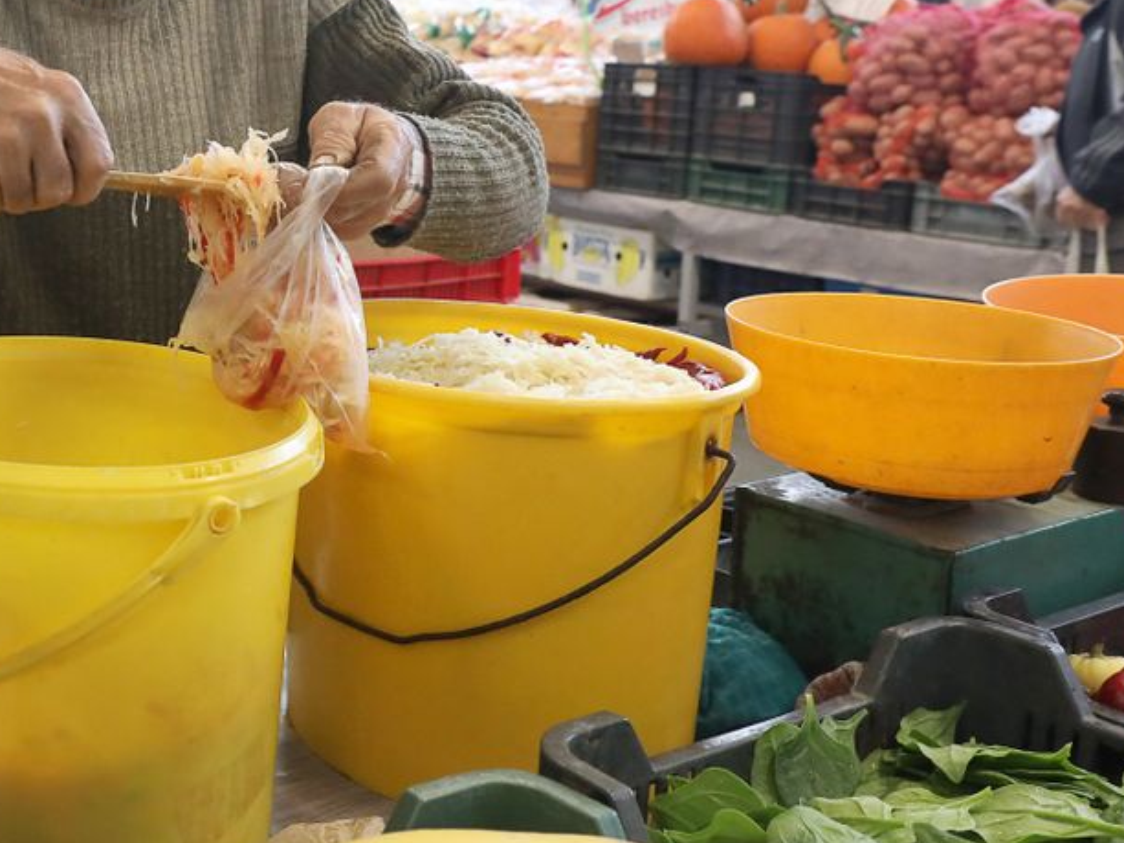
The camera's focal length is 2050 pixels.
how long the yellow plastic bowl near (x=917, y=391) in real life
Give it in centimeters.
close to 26.4 centimeters

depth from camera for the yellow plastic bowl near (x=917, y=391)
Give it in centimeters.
Looks like 145.2 centimeters.

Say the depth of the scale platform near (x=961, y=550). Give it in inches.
Its depth is about 56.7 inches.

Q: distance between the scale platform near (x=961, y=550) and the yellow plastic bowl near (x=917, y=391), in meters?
My estimate is 0.116 meters.

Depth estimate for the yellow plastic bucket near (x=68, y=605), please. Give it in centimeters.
The camera is 108.5 centimeters from the yellow plastic bucket near (x=68, y=605).

